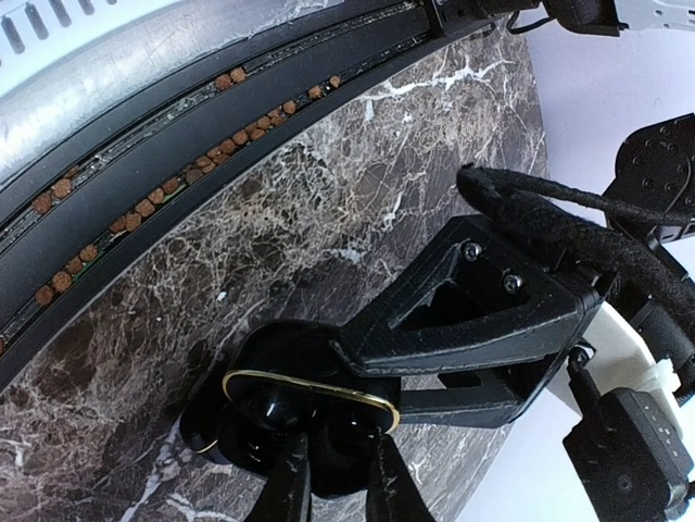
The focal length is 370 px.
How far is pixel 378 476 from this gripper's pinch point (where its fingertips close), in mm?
25

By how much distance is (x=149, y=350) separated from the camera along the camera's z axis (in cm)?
15.4

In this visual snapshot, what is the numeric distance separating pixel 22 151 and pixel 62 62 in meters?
0.038

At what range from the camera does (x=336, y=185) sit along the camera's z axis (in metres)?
0.217

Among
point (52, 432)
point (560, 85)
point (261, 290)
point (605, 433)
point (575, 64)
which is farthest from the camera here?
point (560, 85)

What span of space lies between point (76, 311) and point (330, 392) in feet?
0.368

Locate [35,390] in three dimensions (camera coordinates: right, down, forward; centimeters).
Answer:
(-12.9, 5.5, 11.7)

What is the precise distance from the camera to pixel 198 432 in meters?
0.157

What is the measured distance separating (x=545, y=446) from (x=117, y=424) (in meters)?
0.772

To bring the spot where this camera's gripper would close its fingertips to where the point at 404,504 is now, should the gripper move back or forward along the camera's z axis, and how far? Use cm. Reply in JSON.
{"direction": "back", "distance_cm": 3.2}

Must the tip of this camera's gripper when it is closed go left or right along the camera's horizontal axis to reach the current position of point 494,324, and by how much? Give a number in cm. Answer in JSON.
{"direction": "right", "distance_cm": 4.8}

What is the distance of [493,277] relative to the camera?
127 millimetres

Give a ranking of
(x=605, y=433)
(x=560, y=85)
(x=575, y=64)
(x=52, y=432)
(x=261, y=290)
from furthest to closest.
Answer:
(x=560, y=85), (x=575, y=64), (x=261, y=290), (x=52, y=432), (x=605, y=433)

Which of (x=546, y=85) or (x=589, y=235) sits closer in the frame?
(x=589, y=235)

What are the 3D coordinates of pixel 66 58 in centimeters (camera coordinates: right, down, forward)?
(-10.5, -7.9, 10.3)

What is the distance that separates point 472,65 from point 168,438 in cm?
38.2

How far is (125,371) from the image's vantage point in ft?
0.481

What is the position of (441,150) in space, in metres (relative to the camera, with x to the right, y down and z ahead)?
(0.085, -0.091, 0.288)

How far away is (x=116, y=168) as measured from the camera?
0.432ft

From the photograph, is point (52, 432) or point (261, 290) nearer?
point (52, 432)

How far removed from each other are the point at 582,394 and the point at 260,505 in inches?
4.91

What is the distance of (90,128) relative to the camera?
120 millimetres

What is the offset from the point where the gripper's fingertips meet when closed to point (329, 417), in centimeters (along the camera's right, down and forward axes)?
(-0.2, -0.9, 0.4)

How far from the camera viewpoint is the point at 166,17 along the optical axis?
0.127 meters

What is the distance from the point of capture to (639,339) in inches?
4.38

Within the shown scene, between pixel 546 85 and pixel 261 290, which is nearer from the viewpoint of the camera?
pixel 261 290

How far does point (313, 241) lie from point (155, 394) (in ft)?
0.389
